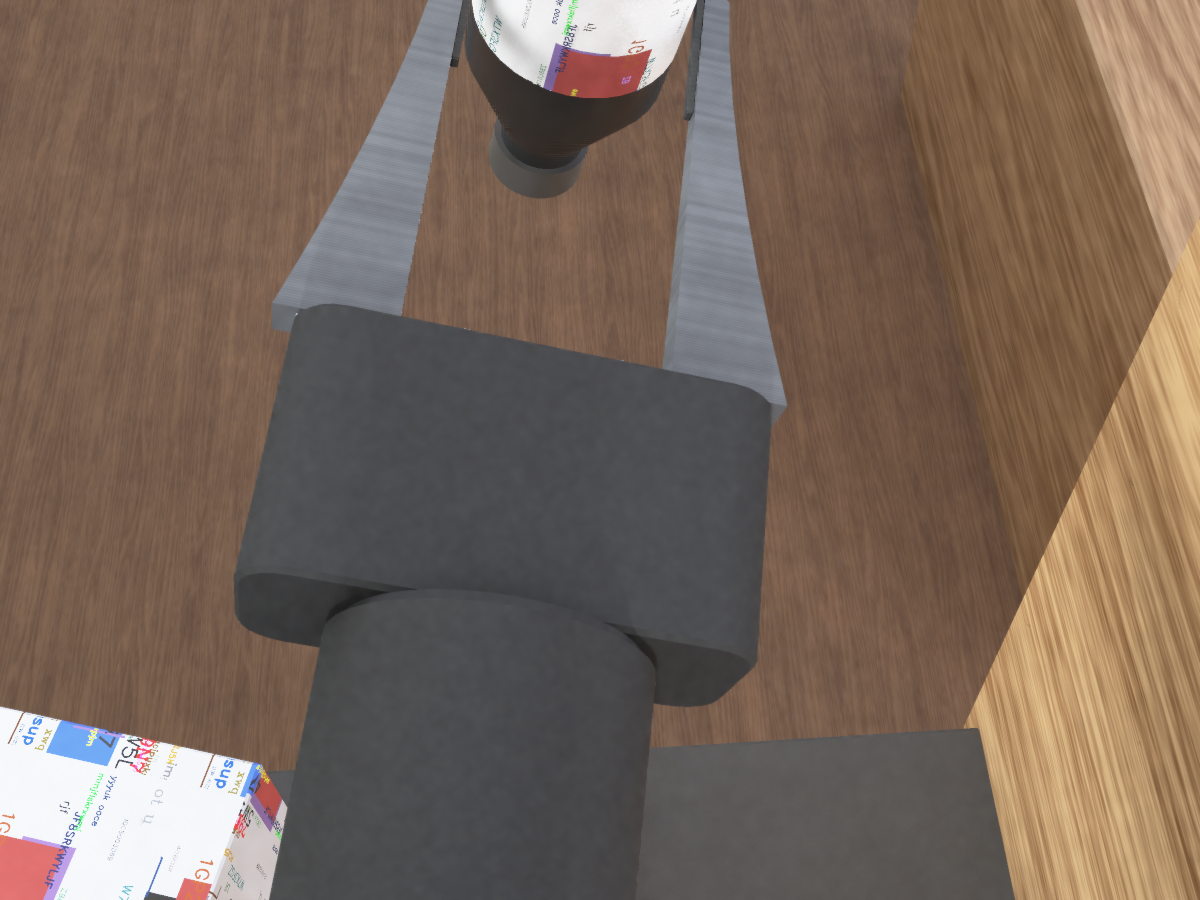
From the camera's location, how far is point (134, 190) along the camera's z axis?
1.77 metres

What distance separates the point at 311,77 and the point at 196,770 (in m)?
1.59

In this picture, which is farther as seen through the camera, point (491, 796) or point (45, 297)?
point (45, 297)

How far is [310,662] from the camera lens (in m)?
1.41

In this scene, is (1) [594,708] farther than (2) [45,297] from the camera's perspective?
No

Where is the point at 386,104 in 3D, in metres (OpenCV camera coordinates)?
(-0.052, -0.083, 0.350)

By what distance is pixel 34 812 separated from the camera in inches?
16.04

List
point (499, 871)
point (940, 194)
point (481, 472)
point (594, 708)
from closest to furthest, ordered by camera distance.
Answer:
point (499, 871) < point (594, 708) < point (481, 472) < point (940, 194)

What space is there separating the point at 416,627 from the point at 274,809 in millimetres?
189

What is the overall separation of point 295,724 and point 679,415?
114.3 cm

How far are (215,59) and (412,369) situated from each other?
5.684 ft

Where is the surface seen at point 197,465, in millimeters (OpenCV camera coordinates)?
(-429, 17, 1544)

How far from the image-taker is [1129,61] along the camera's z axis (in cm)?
113.2

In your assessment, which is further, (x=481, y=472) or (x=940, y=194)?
(x=940, y=194)

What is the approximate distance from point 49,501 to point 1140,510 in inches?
51.93

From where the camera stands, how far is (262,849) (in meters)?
0.43

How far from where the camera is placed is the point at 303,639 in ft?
1.03

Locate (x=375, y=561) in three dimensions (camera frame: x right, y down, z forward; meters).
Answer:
(-0.044, 0.022, 0.282)

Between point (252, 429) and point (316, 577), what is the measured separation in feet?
4.36

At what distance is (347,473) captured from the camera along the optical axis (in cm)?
28.8

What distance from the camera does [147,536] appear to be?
1497 mm

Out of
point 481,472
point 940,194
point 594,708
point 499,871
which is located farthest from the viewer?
point 940,194

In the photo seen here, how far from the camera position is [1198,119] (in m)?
1.09
